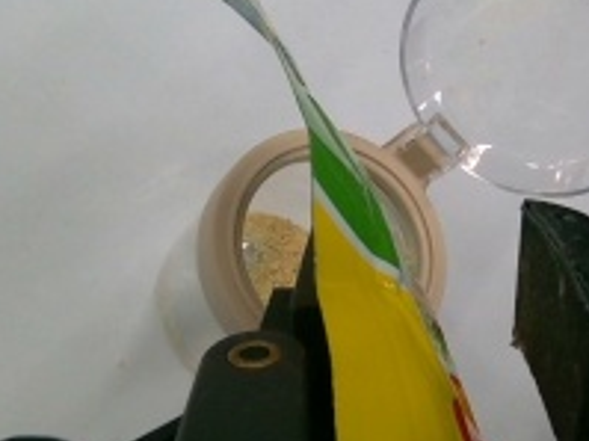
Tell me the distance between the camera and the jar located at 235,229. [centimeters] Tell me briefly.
Depth: 19.0 centimetres.
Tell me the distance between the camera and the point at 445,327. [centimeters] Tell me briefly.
Depth: 30.9 centimetres.
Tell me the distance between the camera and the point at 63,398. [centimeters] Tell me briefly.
Depth: 24.6 centimetres.
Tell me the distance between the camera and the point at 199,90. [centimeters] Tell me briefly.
Depth: 30.0 centimetres.
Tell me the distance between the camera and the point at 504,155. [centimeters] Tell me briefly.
Depth: 19.4 centimetres.
